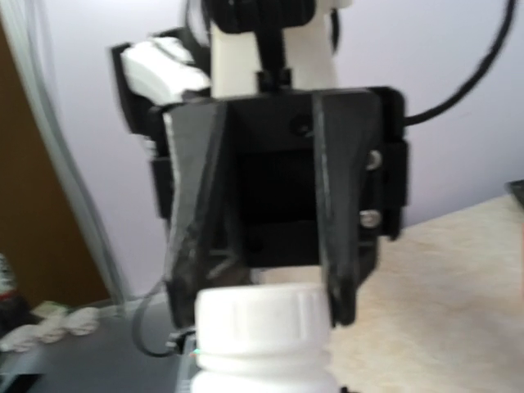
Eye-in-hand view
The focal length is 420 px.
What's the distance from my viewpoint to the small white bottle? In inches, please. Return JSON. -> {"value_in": 3.0}
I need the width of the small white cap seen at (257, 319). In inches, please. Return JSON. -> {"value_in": 0.5}
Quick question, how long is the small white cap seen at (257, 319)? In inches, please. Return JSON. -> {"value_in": 1.1}
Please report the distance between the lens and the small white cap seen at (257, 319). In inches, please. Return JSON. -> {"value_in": 3.0}
